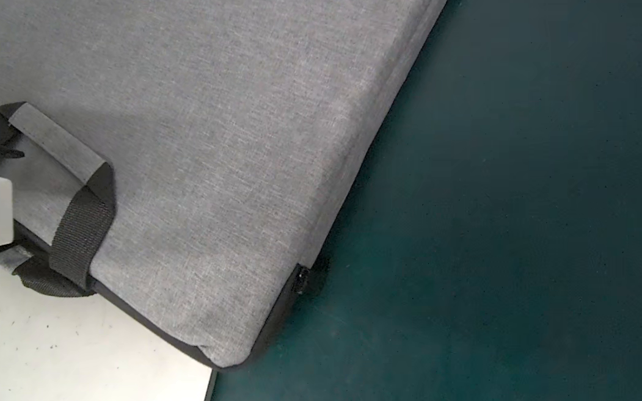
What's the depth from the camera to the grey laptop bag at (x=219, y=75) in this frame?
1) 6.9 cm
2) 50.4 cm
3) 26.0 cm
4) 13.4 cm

3

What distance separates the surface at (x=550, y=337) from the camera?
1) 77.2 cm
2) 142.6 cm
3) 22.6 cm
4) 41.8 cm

3

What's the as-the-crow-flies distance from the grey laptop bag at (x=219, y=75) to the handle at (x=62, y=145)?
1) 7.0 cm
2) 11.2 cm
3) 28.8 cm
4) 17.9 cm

2

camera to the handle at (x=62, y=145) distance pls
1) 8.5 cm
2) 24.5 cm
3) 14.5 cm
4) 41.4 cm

2

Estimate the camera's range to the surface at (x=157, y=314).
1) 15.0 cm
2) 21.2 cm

2

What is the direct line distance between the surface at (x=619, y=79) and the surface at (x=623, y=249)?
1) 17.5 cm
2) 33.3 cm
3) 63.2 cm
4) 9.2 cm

4

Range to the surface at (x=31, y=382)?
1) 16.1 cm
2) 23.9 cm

2

